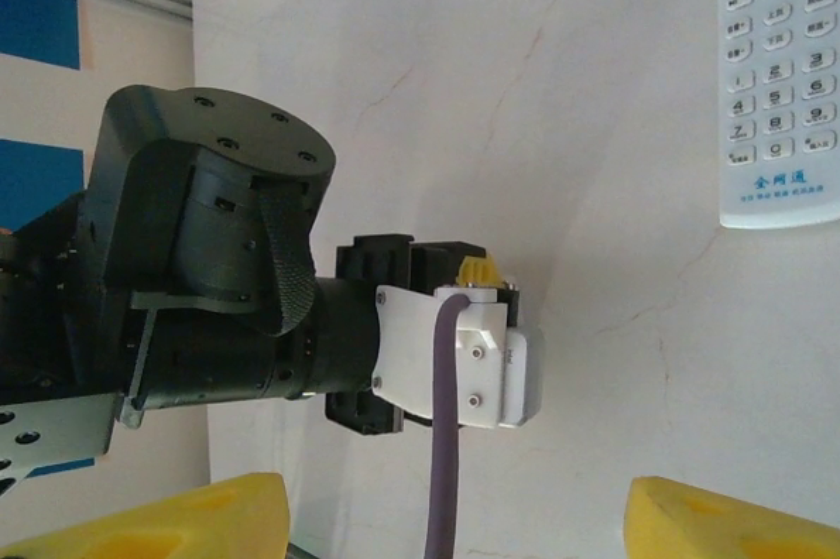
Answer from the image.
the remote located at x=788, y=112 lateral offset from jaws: 5.1in right
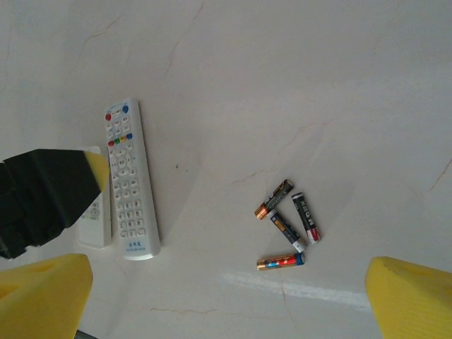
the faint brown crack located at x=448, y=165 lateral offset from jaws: 5.9in right
